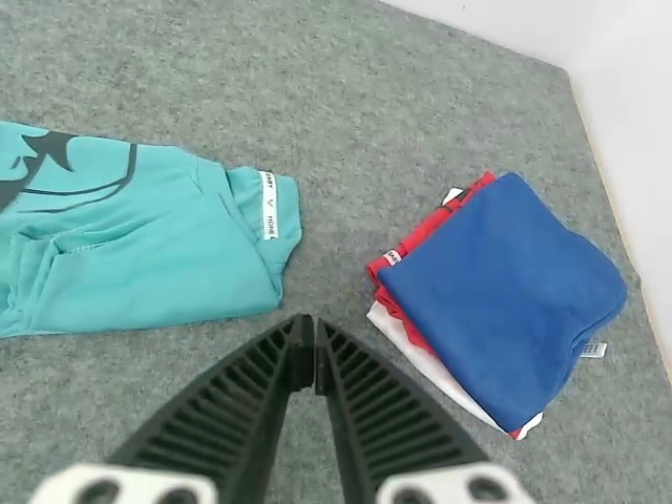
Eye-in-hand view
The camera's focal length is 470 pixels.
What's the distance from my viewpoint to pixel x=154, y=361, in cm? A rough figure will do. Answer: About 28cm
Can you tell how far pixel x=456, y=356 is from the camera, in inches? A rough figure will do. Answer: About 12in
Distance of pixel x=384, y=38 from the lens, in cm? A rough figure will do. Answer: About 50cm
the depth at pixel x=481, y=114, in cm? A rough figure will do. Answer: About 51cm
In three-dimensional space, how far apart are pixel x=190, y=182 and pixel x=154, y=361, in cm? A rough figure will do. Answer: About 12cm
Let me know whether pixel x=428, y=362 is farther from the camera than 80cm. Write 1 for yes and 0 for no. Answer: 0
